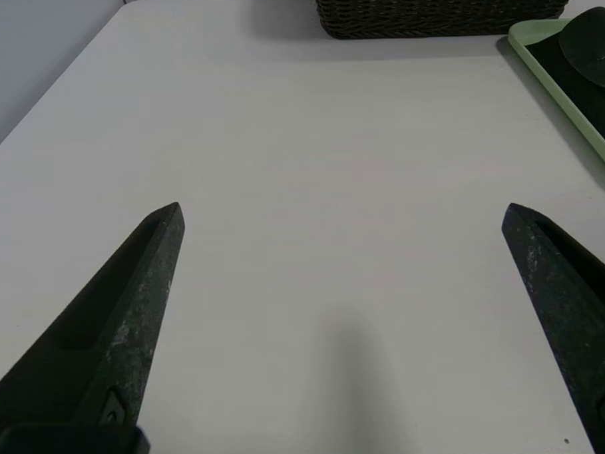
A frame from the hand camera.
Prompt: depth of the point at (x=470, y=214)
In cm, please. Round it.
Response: ~25 cm

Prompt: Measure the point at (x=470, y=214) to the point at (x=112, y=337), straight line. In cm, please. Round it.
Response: ~23 cm

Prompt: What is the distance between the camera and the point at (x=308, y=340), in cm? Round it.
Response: ~20 cm

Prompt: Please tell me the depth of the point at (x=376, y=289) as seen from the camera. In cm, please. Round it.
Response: ~22 cm

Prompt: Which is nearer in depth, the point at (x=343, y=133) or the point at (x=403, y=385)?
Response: the point at (x=403, y=385)

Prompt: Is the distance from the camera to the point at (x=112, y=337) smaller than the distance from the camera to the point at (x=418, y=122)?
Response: yes

